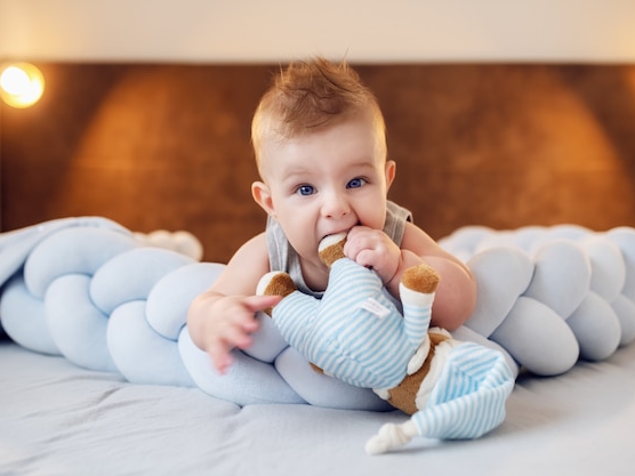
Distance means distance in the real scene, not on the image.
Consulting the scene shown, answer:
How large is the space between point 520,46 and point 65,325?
234 cm

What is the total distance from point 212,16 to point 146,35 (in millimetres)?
294

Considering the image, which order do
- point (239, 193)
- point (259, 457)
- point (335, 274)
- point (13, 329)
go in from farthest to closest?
point (239, 193), point (13, 329), point (335, 274), point (259, 457)

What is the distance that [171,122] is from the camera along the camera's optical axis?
274cm

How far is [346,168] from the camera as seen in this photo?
856mm

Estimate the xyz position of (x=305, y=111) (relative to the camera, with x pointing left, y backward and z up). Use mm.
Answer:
(16, -859, 167)

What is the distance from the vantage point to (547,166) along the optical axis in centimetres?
273

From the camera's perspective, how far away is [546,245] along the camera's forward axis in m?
1.07

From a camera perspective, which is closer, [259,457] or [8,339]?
[259,457]

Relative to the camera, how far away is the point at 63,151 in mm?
2775

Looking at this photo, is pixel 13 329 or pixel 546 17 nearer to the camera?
pixel 13 329

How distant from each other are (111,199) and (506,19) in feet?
6.04

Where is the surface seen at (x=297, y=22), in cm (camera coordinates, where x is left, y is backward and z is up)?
(9, -281, 93)

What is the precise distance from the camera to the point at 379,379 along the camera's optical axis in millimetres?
770

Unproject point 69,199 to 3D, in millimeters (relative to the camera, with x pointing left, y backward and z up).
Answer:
(1051, -2779, 164)

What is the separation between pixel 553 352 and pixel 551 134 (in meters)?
1.96

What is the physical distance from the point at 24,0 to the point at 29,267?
2099 millimetres

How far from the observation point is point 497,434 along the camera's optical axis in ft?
2.36

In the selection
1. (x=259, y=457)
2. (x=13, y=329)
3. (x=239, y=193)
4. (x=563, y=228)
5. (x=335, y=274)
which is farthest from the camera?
(x=239, y=193)

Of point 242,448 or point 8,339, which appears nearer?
point 242,448

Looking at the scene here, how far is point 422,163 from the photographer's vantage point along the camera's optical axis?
2.73 meters

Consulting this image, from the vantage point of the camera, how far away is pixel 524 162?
272 centimetres

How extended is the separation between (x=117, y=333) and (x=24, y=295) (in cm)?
30
